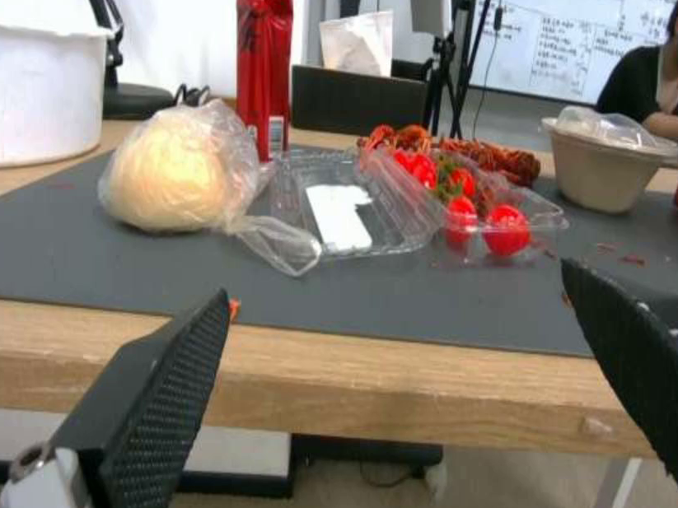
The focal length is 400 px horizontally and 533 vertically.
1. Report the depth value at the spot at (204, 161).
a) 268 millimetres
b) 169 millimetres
a)
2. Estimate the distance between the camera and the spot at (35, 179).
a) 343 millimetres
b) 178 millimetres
a)
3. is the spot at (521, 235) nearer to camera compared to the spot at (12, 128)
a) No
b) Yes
b)
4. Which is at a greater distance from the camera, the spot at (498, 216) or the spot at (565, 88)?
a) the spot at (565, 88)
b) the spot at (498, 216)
a)
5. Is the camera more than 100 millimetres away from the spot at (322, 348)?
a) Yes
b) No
a)
